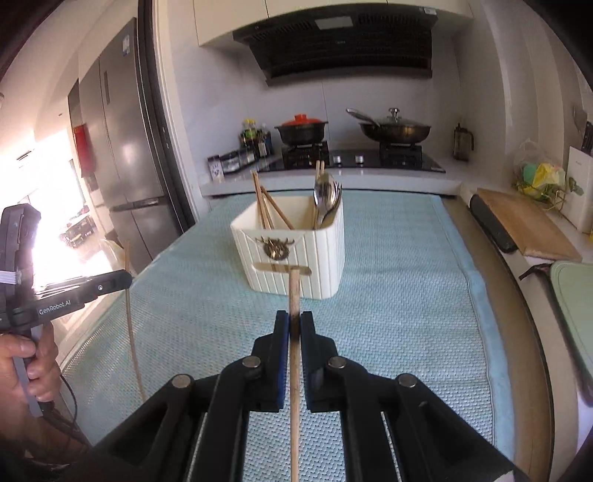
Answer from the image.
The spot at (111, 205) — depth?
Answer: 119 cm
From the camera, how far is the holder at pixel (292, 255)?
Answer: 32 cm
Taking depth into account, what's the distance between the spot at (488, 231) and the holder at pixel (292, 255)?
Answer: 48 cm
